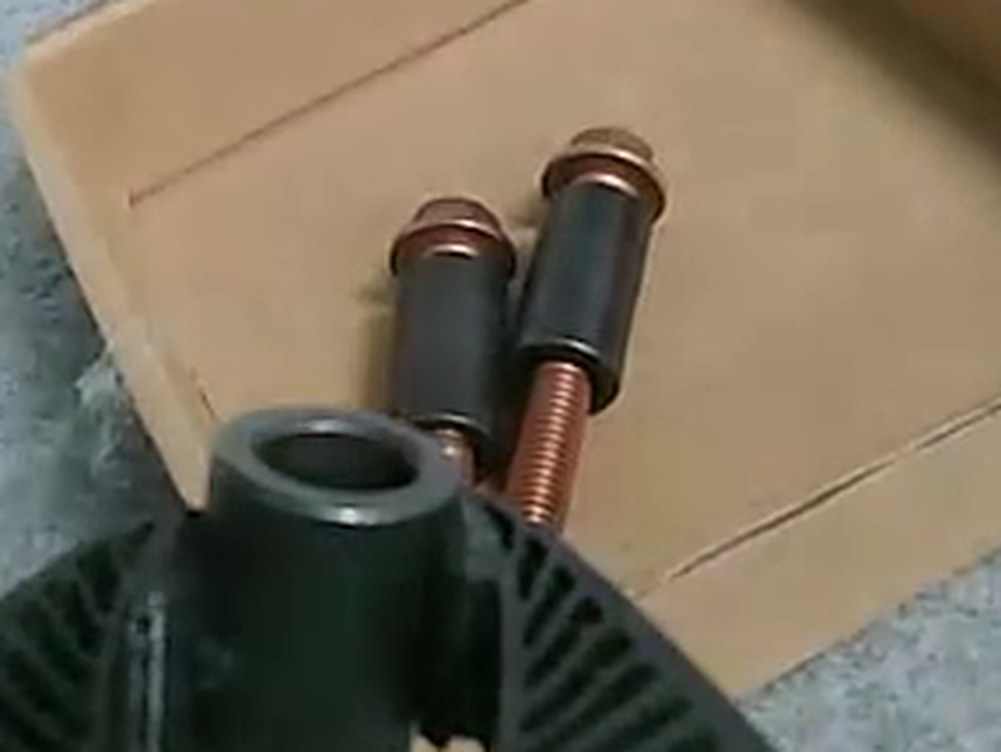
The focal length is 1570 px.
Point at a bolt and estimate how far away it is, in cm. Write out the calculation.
Pixel: (607, 187)
Edges: (520, 313), (625, 339)
Apparent span = sqrt((625 - 520)^2 + (339 - 313)^2) = 108 px
True span: about 1.6 cm
Distance from the camera = focal length * true span / apparent span = 1570 * 1.6 / 108 = 23.3 cm
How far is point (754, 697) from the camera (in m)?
0.20
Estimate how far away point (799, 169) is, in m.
0.27
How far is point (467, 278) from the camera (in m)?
0.25
